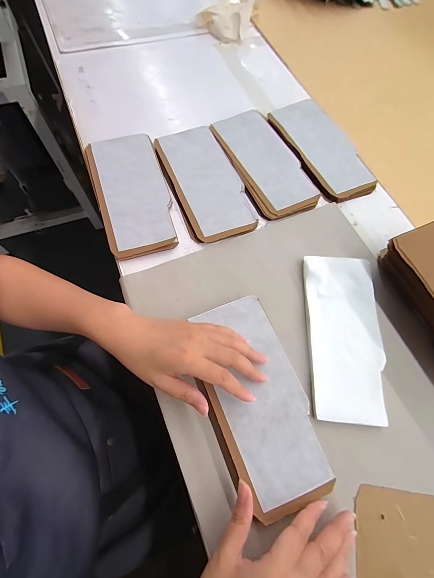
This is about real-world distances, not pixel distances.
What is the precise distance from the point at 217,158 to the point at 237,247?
0.172 m

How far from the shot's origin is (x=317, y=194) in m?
0.444

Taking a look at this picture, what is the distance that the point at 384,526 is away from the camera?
11.15 inches

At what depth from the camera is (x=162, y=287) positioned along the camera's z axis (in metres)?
0.376

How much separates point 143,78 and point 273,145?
326 mm

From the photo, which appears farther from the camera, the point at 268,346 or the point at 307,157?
the point at 307,157

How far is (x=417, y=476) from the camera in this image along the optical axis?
11.99 inches

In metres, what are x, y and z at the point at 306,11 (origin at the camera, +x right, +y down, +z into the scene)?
(0.226, -0.704, 0.692)

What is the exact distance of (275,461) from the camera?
290mm

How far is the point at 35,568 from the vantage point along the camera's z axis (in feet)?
0.748

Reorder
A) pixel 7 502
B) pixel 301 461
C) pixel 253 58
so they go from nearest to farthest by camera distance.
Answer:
pixel 7 502 < pixel 301 461 < pixel 253 58

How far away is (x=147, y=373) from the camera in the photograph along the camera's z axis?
281mm

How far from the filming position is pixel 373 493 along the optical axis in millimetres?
296

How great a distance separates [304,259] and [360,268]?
0.253 feet

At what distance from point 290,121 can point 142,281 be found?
0.410 meters

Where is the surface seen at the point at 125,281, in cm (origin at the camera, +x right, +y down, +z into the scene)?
(-12.4, -1.0, 37.3)

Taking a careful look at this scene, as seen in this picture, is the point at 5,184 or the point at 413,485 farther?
the point at 5,184

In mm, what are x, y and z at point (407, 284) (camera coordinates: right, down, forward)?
(253, -6, 362)

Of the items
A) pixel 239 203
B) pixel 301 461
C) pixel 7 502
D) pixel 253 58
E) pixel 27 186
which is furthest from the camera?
pixel 27 186

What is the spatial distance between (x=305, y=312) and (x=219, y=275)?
12.8cm

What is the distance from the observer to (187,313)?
1.211 feet

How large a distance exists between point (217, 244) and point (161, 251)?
0.082 metres

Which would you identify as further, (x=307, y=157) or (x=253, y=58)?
(x=253, y=58)
